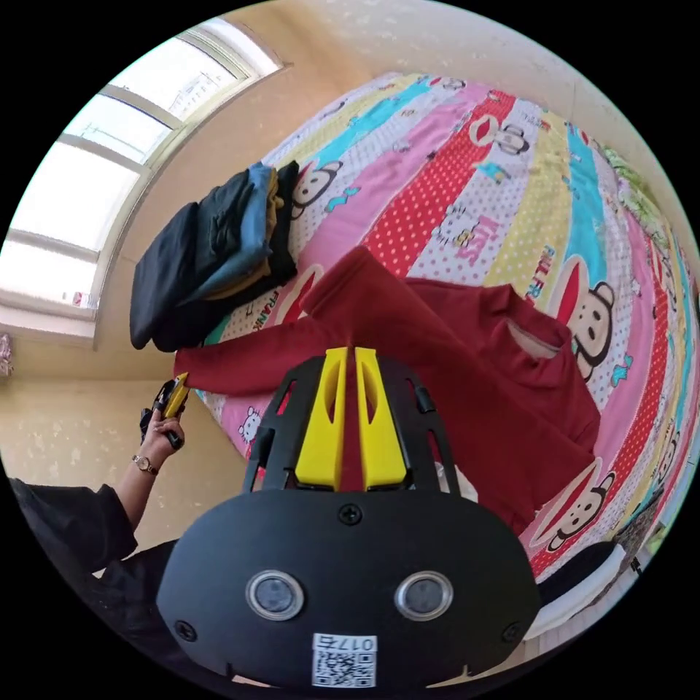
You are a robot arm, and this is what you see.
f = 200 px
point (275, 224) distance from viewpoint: 39 cm
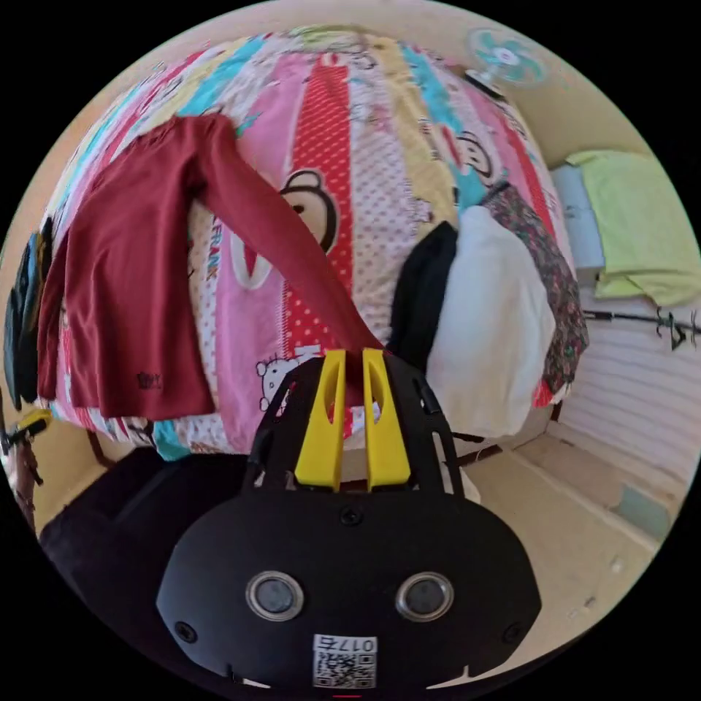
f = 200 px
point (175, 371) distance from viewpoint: 28 cm
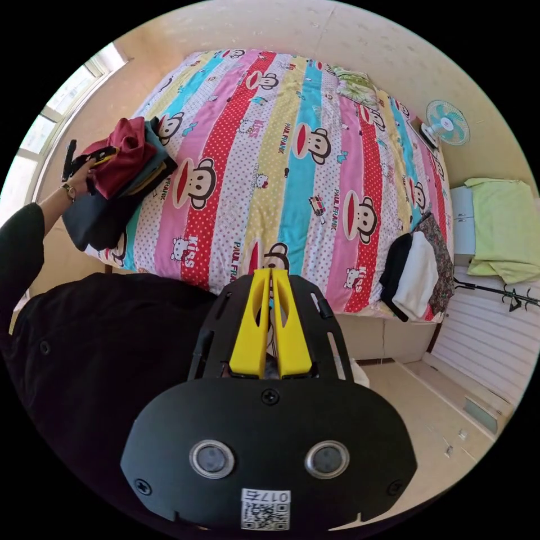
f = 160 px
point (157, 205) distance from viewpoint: 50 cm
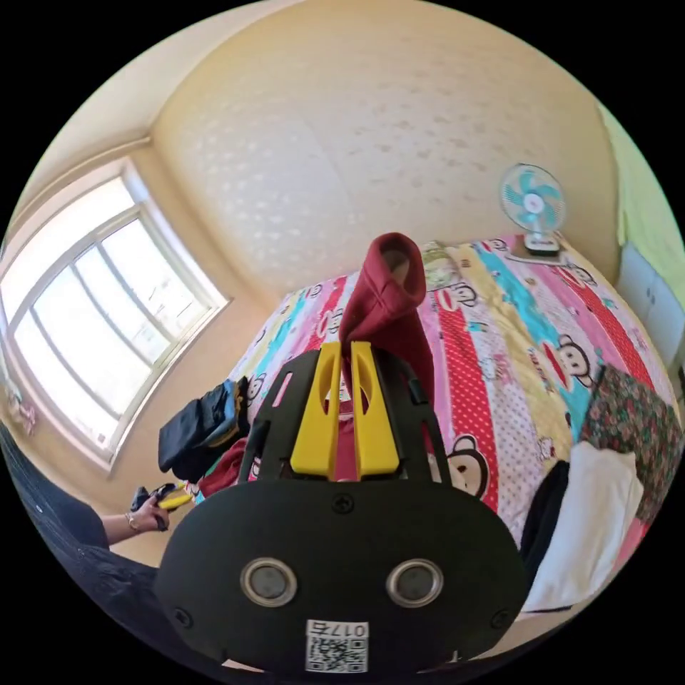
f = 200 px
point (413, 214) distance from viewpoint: 109 cm
